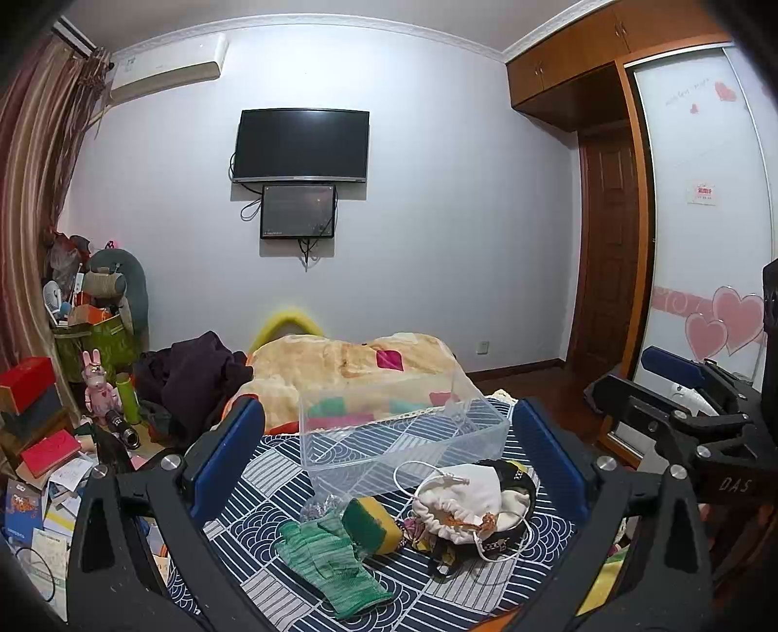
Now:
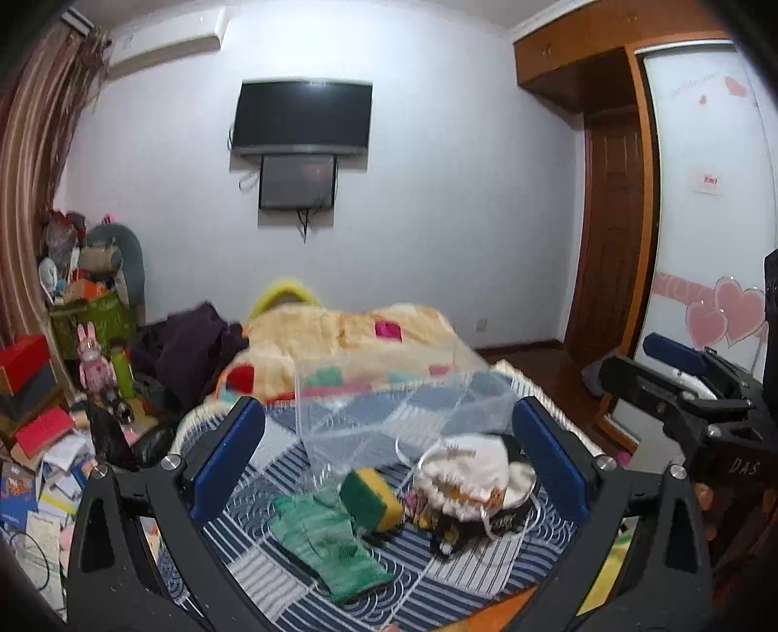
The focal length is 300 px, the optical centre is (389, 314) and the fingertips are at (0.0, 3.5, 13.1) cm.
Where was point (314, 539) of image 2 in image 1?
[319, 562]
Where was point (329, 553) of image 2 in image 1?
[333, 574]
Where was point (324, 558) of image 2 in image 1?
[328, 579]
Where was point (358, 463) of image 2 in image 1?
[360, 491]
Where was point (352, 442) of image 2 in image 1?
[354, 472]
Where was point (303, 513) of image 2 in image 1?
[308, 538]
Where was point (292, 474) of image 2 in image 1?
[297, 502]
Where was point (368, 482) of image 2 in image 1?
[369, 509]
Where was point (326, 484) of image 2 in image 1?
[329, 511]
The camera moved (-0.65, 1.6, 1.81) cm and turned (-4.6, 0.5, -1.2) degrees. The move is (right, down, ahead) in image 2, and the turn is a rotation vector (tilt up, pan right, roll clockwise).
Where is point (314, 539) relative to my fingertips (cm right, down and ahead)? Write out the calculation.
Match in image 1: (319, 562)
Lens distortion: too large to triangulate
Estimated depth ≈ 20.1 cm
Right of the camera ≈ -6.5 cm
Down from the camera ≈ 19.7 cm
From the fingertips = (right, down, depth) - fingertips = (-6.5, 19.7, 20.1) - (0.0, 3.5, 13.1) = (-6.5, 16.2, 7.0) cm
Is that point where the fingertips would close? no
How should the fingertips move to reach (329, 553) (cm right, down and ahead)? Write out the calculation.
Match in image 1: (333, 574)
Lens distortion: too large to triangulate
Estimated depth ≈ 19.3 cm
Right of the camera ≈ -5.1 cm
Down from the camera ≈ 20.6 cm
From the fingertips = (right, down, depth) - fingertips = (-5.1, 20.6, 19.3) - (0.0, 3.5, 13.1) = (-5.1, 17.1, 6.2) cm
Is that point where the fingertips would close? no
